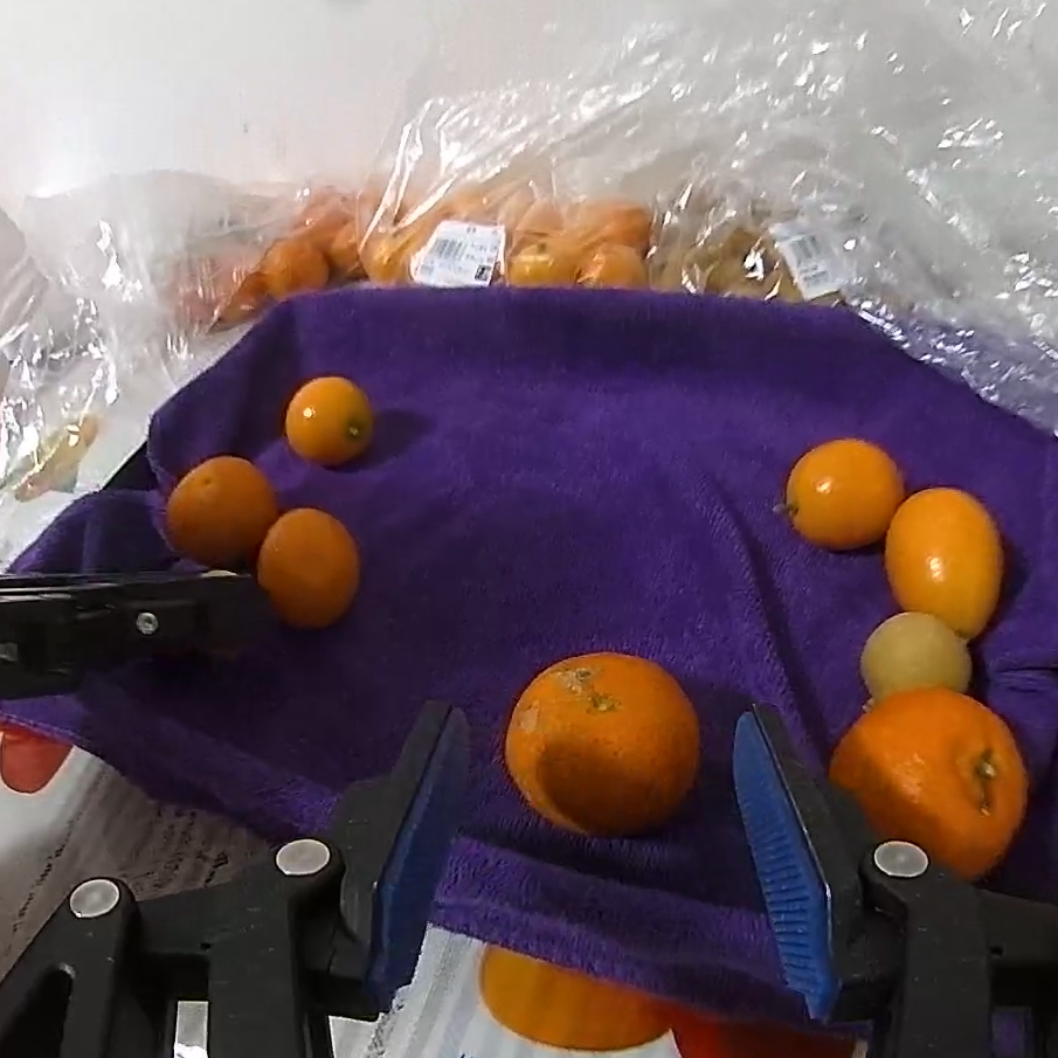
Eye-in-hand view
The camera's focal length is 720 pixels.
what depth is the pale fruit near (918,655) at
a: 5.9 inches
b: 0.8 inches
c: 1.6 inches
d: 3.1 inches
a
How wide is the orange near (602,745) from the gripper's point of view?
a: 0.7 inches
b: 1.6 inches
b
whats closer to the camera the towel near (588,468) or the orange near (602,745)
a: the towel
b: the orange
b
